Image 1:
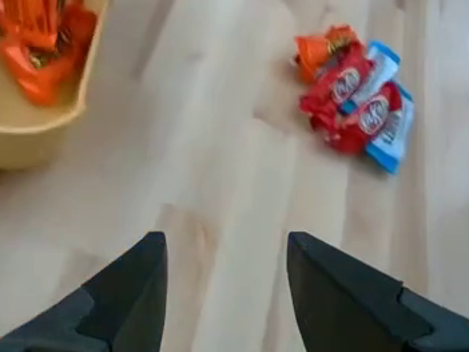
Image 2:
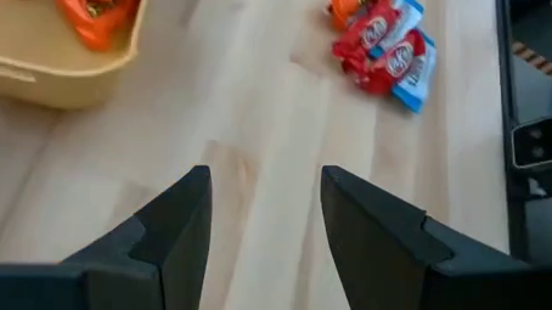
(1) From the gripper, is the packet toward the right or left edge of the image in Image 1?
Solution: Right
